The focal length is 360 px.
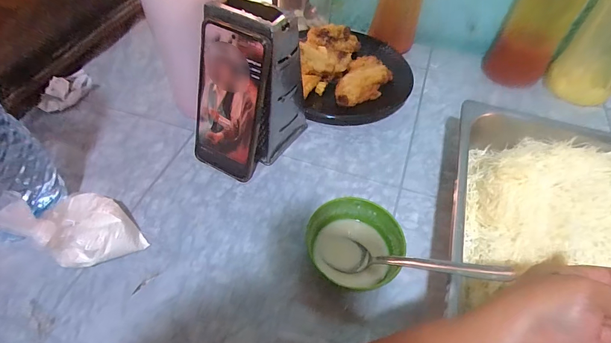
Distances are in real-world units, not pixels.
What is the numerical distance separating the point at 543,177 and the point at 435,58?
0.313 meters

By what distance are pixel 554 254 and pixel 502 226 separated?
0.053 meters

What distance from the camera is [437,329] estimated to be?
0.217 meters

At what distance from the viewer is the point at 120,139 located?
450 mm

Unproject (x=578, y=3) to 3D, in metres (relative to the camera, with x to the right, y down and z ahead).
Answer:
(0.369, -0.227, 0.479)

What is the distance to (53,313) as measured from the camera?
0.316 meters

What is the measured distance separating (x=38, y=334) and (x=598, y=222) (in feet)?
1.803

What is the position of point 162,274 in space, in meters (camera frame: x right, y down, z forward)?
(-0.139, 0.101, 0.346)

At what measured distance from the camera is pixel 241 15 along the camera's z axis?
34.0 centimetres

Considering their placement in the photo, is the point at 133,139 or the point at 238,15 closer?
the point at 238,15

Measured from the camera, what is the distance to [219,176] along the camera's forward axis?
0.426 m

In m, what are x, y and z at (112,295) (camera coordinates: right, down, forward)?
(-0.180, 0.116, 0.332)

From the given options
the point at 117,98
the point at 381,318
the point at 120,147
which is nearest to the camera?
the point at 381,318

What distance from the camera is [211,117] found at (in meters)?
0.398

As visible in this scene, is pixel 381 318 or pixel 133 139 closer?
pixel 381 318

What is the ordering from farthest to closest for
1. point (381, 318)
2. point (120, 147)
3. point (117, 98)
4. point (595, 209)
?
1. point (117, 98)
2. point (120, 147)
3. point (595, 209)
4. point (381, 318)

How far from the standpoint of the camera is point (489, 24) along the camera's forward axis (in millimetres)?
580

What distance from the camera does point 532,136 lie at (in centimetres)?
43.5

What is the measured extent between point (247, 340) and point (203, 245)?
0.357 ft

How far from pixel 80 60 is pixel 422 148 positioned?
49.9cm

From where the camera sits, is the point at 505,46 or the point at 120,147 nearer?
the point at 120,147

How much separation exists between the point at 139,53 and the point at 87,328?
1.357 feet

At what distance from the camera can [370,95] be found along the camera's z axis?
0.495 metres
